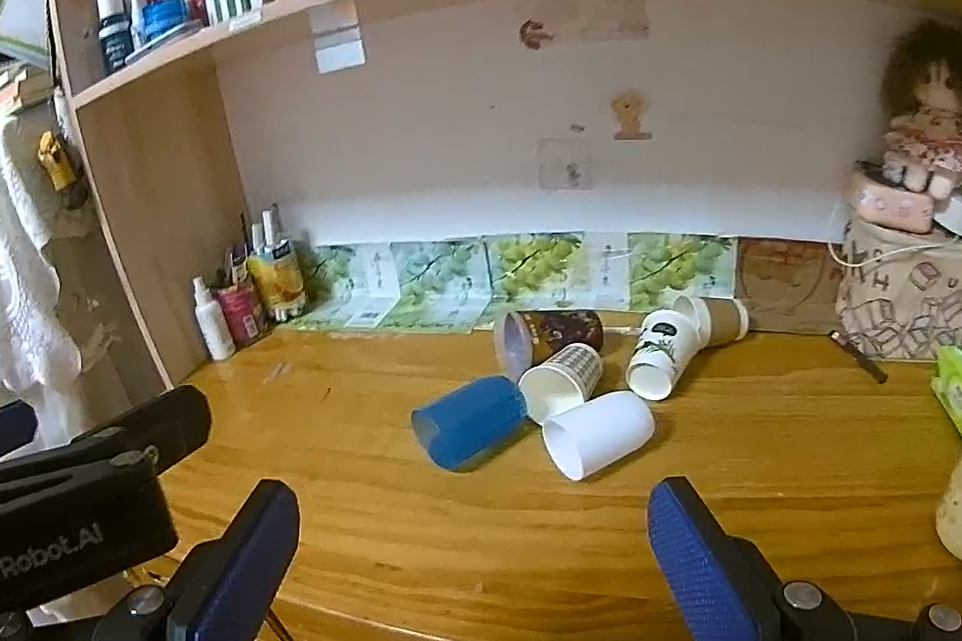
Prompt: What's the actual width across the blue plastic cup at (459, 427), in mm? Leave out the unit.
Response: 67

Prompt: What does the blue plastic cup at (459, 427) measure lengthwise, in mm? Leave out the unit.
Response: 109

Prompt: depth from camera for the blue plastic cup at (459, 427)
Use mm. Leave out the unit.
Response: 499

